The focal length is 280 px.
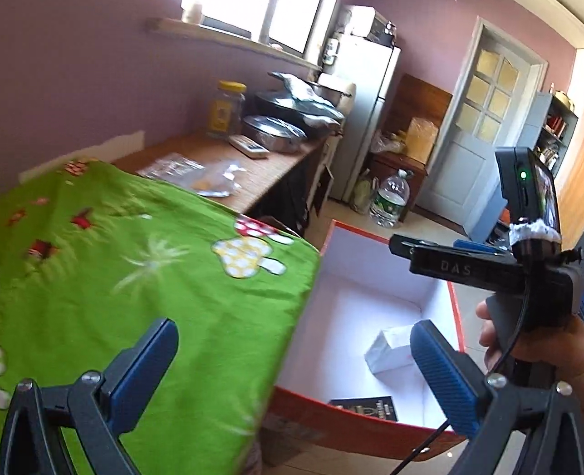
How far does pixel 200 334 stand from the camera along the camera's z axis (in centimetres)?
20.2

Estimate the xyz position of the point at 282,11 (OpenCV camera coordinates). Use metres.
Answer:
(-0.051, -1.091, 1.029)

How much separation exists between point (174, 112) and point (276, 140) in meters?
0.274

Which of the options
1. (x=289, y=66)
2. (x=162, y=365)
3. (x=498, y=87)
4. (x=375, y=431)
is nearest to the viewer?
(x=162, y=365)

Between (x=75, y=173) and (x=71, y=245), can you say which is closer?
(x=71, y=245)

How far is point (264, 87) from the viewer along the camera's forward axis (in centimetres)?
102.0

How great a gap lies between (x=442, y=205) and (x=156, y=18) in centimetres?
282.2

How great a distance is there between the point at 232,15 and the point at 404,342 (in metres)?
0.980

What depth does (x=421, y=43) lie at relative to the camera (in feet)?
5.763

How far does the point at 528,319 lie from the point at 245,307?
22.3 centimetres

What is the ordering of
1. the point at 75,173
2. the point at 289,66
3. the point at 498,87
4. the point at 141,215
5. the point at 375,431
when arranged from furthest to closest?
the point at 498,87, the point at 289,66, the point at 75,173, the point at 141,215, the point at 375,431

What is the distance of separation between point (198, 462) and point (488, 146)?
2.997m

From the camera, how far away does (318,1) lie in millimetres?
1294

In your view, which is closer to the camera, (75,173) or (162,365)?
(162,365)

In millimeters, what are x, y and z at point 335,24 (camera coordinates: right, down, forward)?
(289, -1450, 1486)

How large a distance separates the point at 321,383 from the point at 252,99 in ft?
3.106

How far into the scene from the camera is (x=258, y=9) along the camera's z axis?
73.2cm

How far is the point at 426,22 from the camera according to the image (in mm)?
1640

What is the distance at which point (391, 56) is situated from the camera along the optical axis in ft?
4.935

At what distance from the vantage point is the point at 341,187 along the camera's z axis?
208.7 centimetres

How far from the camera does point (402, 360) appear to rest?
1.248 feet

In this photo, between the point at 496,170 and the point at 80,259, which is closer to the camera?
the point at 80,259

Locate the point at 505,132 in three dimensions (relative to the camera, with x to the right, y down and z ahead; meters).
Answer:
(2.071, -1.029, 1.998)
